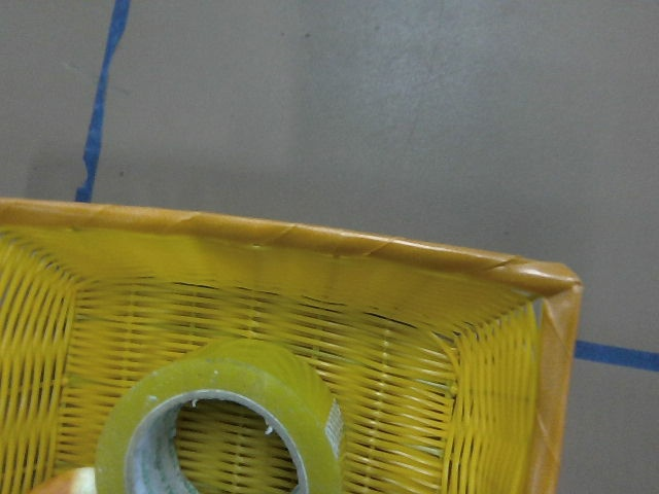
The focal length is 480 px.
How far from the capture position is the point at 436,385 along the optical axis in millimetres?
253

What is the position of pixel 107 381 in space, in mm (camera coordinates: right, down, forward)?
(-124, 76, 265)

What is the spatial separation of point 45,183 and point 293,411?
0.674 feet

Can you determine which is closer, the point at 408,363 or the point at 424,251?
the point at 424,251

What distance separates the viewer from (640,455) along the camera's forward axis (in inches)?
10.16

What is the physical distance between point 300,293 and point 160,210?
0.09 metres

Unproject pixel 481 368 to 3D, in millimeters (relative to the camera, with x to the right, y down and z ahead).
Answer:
(75, 61, 236)

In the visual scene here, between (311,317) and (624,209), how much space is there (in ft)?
0.61

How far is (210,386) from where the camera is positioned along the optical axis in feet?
0.70

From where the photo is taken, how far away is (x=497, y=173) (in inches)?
10.70

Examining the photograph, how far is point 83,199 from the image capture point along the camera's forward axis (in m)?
0.28

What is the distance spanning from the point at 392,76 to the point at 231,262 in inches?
5.68

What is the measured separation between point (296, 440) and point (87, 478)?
0.12 m

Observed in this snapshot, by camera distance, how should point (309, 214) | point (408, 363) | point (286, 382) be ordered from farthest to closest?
point (309, 214) > point (408, 363) > point (286, 382)

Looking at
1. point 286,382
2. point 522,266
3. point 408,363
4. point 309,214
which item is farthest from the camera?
point 309,214

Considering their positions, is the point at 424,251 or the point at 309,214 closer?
the point at 424,251

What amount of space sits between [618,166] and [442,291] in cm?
13.8

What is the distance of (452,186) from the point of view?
27.3 cm

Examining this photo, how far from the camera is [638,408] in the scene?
0.26 m

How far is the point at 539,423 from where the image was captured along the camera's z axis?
19.6cm

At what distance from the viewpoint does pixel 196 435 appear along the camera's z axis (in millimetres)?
263

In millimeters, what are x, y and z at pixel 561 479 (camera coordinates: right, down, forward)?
(126, 128, 259)
